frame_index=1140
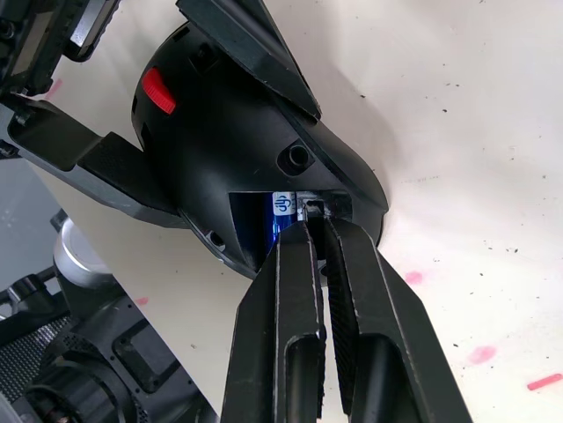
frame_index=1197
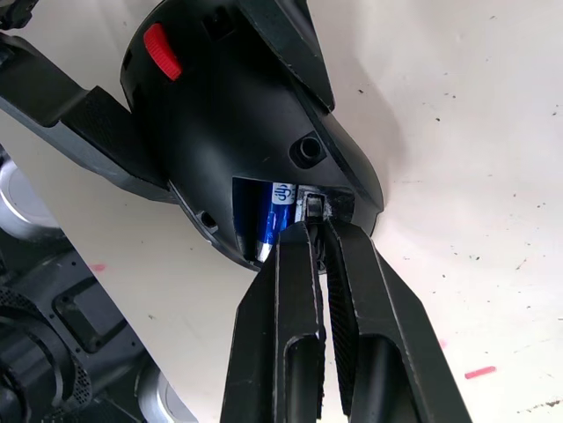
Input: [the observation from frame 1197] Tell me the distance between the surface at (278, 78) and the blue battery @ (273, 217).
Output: 41 mm
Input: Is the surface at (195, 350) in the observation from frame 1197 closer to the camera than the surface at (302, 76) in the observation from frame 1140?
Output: no
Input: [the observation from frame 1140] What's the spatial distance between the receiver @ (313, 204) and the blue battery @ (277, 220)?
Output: 13 mm
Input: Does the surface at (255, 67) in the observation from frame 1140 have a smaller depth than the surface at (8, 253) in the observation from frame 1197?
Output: yes
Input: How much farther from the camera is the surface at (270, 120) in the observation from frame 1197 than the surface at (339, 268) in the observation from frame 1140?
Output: 22 mm
